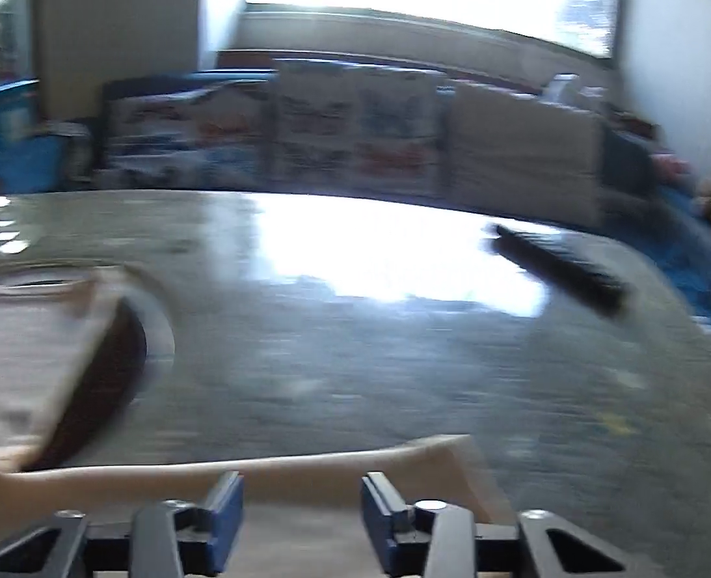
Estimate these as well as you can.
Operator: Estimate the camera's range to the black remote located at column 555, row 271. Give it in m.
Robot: It's roughly 0.438 metres from the lens.
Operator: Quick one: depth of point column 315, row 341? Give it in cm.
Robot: Depth: 30.5 centimetres.
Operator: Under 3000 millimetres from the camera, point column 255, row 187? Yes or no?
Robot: yes
